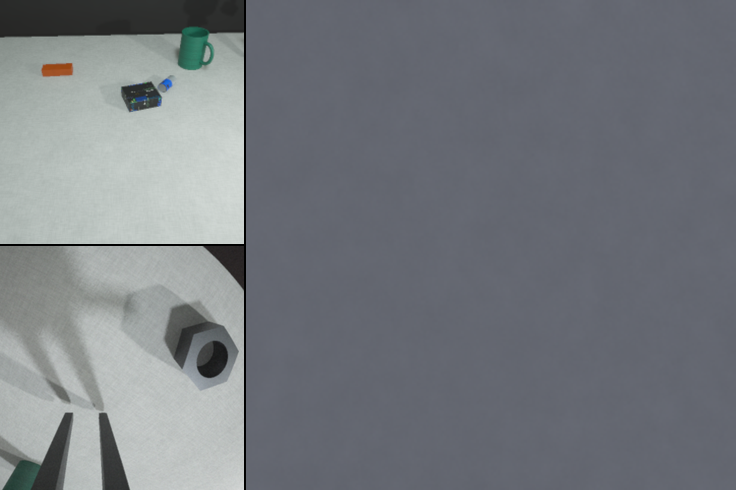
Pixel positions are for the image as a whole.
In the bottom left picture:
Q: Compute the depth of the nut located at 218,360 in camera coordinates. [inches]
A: 4.0
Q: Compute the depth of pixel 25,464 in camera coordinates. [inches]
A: 6.7
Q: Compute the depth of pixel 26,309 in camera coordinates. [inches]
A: 3.8
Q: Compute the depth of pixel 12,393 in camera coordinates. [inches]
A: 5.0
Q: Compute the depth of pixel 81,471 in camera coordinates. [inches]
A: 6.9
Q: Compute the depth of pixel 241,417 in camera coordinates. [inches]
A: 5.3
